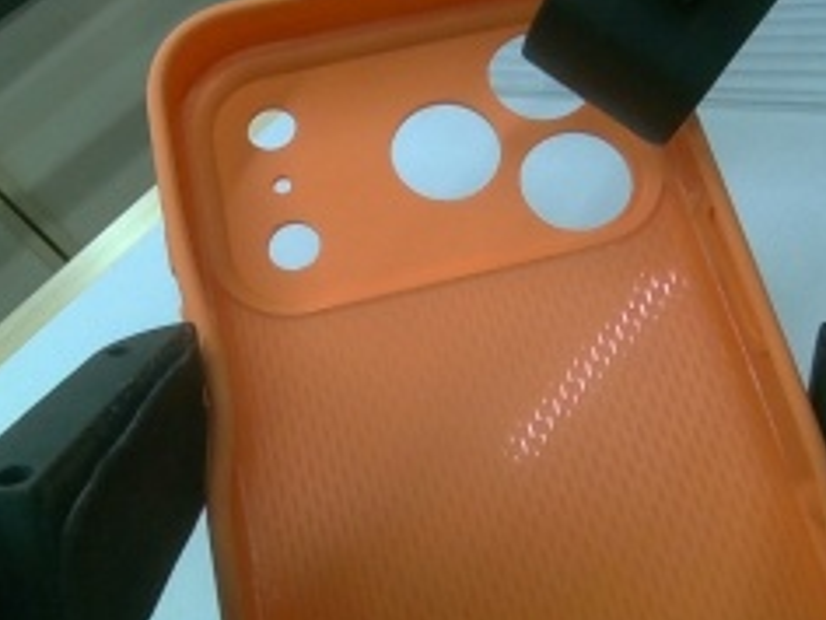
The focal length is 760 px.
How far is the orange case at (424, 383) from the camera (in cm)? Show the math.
Physical size: about 6.7 cm
Endpoints: (214, 414), (779, 332)
Size in pixels = sqrt((779 - 214)^2 + (414 - 332)^2) = 571 px
Distance = focal length * physical size / size in pixels = 760 * 6.7 / 571 = 8.9 cm
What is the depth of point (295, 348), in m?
0.096
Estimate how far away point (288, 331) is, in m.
0.097
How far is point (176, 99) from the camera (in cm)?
10.1
